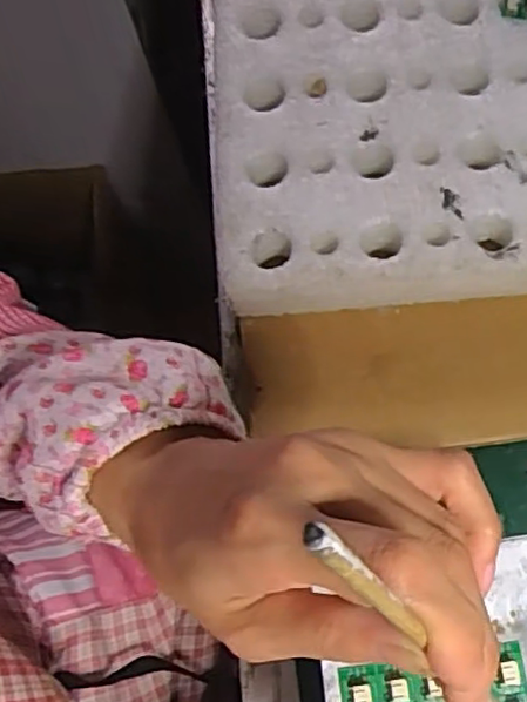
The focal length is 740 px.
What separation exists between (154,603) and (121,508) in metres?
0.297

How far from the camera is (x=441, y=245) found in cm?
46.6

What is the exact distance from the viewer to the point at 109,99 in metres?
1.033

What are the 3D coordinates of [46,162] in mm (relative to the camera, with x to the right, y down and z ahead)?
(-289, -250, 1117)

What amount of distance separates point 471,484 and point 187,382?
0.385 feet

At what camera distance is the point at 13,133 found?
1.075 m

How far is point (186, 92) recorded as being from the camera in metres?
1.288

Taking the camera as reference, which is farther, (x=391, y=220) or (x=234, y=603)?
(x=391, y=220)

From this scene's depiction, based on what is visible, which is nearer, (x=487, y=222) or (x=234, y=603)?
(x=234, y=603)

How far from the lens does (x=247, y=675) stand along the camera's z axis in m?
0.411

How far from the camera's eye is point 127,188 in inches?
44.86

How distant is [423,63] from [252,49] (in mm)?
119

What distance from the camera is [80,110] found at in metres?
1.051

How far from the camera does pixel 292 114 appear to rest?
1.715 ft

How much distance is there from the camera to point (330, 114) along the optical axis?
20.32 inches

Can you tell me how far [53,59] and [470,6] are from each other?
594 millimetres

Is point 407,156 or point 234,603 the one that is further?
point 407,156

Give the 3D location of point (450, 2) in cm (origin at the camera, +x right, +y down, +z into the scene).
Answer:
(13.6, -24.5, 54.6)

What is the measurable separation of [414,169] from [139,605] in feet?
1.148

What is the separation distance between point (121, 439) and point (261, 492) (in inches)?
3.34

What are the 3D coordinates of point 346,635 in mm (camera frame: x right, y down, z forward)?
(21, 73, 181)
